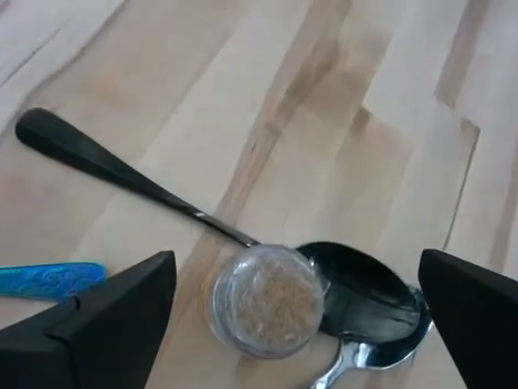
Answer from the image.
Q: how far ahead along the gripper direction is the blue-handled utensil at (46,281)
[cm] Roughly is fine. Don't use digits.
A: Three centimetres.
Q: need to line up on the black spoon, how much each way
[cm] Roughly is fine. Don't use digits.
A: Right: four centimetres / down: five centimetres.
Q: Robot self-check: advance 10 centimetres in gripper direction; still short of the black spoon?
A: No.
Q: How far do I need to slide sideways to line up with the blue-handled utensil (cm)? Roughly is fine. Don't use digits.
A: Left: ten centimetres.
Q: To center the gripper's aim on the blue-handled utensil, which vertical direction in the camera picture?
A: Down.
